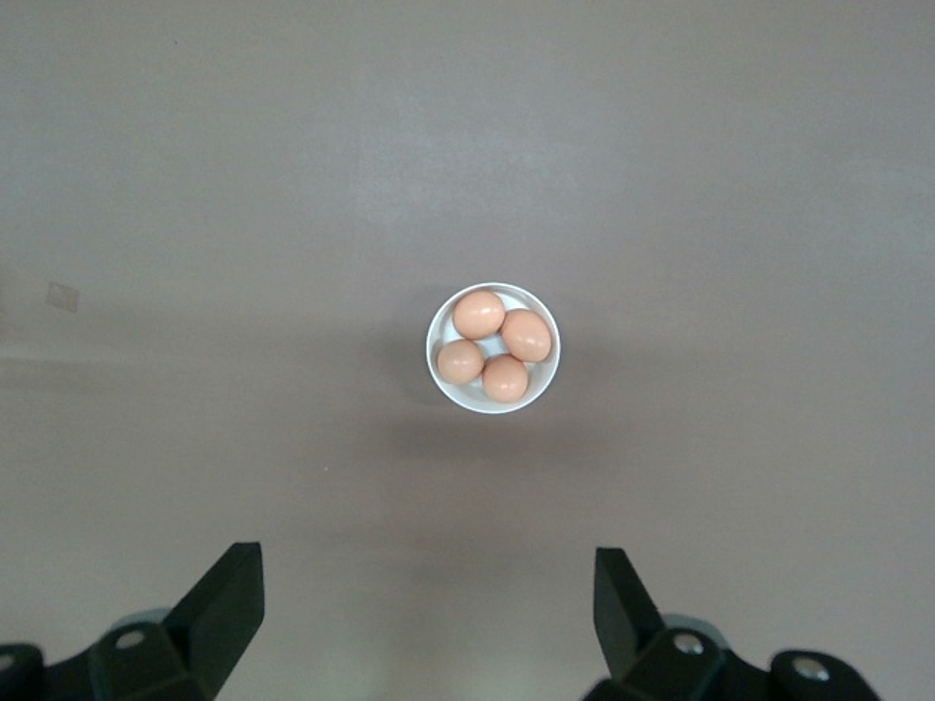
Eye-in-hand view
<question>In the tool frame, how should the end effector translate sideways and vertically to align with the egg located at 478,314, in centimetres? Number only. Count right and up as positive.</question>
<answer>(2.0, 5.4)</answer>
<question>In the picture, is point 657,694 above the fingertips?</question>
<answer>No</answer>
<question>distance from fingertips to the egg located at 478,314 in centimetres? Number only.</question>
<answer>34.8</answer>
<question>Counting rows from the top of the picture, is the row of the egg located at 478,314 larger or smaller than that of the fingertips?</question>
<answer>Smaller</answer>
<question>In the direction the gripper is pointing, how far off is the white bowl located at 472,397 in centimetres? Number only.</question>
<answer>35.5</answer>
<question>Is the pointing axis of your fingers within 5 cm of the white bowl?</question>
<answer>Yes</answer>
